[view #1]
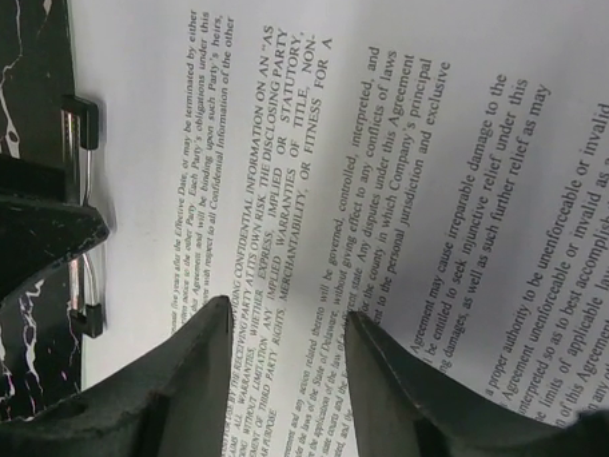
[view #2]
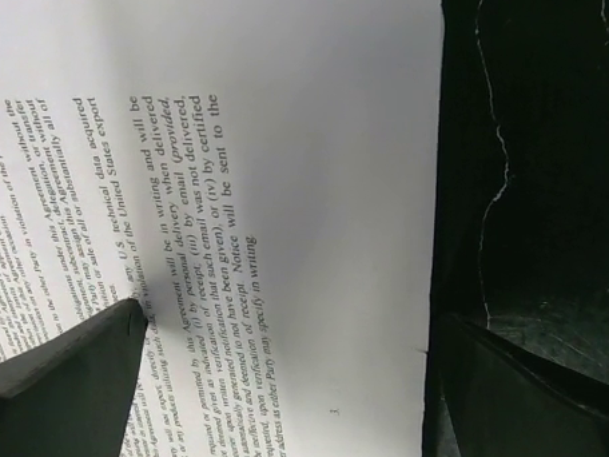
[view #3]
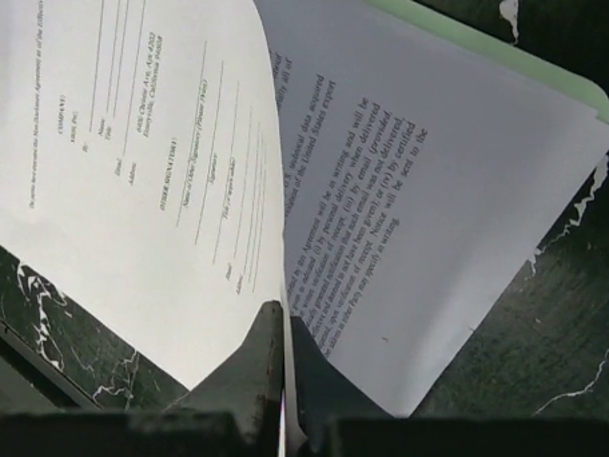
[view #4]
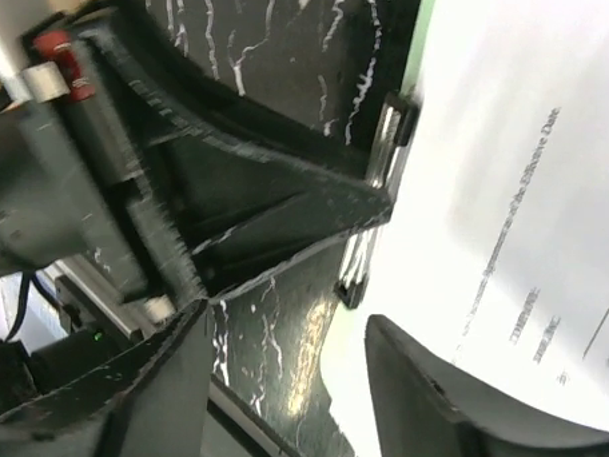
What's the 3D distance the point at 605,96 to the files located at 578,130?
Approximately 1.2 centimeters.
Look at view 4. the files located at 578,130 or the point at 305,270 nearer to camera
It looks like the files located at 578,130 is nearer.
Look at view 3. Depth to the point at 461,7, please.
Around 14.9 centimeters.
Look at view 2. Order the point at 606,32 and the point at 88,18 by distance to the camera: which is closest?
The point at 606,32 sits closer.
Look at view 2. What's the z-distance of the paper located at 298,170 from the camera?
Looks like 13.8 centimeters.
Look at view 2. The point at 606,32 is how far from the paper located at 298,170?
Best guess: 7.4 centimeters.
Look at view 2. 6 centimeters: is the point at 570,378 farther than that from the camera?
Yes.
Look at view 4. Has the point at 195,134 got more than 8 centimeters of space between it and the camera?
Yes.
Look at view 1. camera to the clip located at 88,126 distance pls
Around 17.7 centimeters.
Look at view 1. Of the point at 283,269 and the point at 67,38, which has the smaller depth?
The point at 283,269 is nearer.
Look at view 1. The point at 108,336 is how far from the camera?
About 22.0 centimeters.
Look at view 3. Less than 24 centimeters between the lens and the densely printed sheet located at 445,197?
Yes.
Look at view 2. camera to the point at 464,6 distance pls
11.5 centimeters from the camera.
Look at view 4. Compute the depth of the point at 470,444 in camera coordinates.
Its depth is about 6.2 centimeters.
